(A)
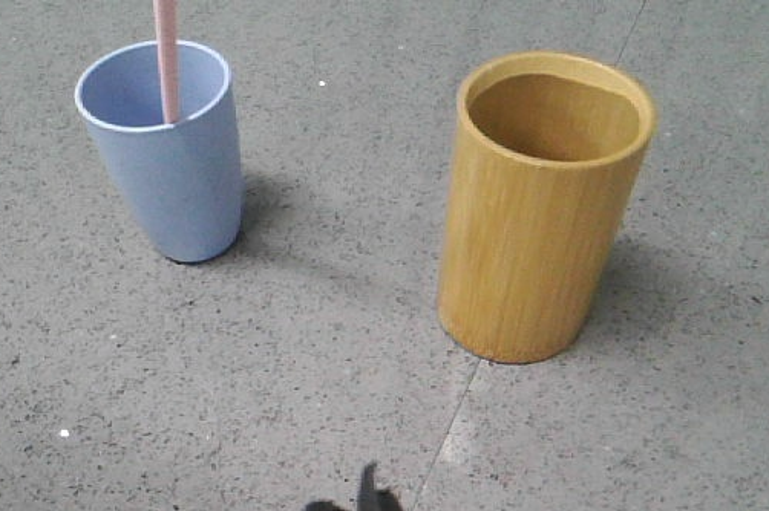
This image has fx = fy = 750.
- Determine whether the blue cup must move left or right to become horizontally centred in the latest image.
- Right
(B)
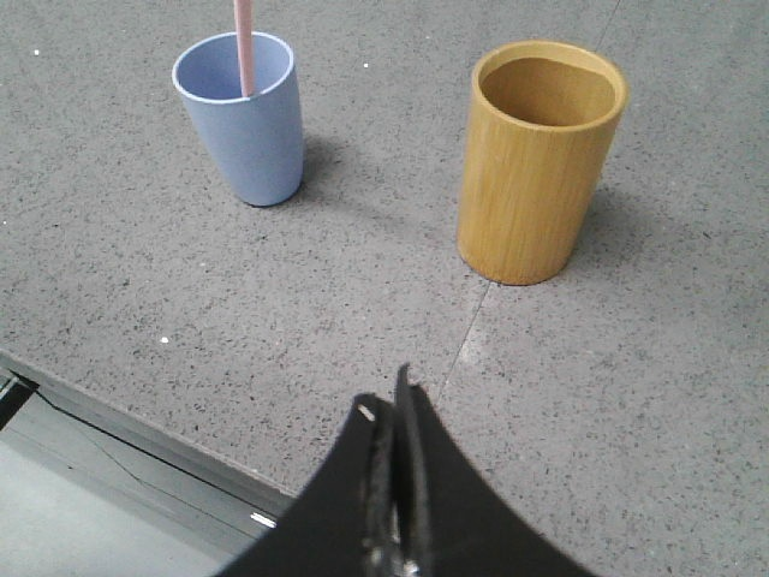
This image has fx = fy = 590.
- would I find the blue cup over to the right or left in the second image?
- Left
